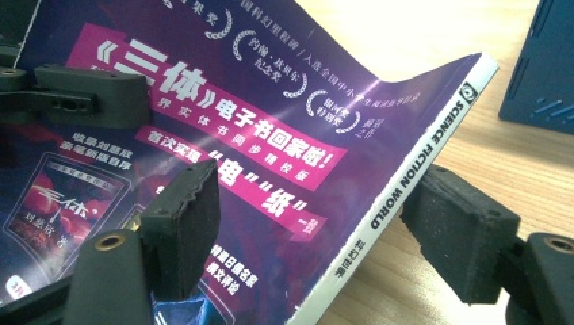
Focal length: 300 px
As far as I can tell, pixel (33, 64) is 11.9 centimetres from the camera.
The distance between the lens and pixel (335, 275) is 6.9 centimetres.
The actual distance between pixel (26, 111) and pixel (459, 96) is close to 15.2 centimetres.
Pixel (517, 205) has a depth from the camera of 13.6 centimetres.
Given pixel (26, 111) and pixel (416, 14), the farther one from the lens is pixel (416, 14).
Between pixel (289, 117) and pixel (459, 96), the more distant from the lens is pixel (289, 117).
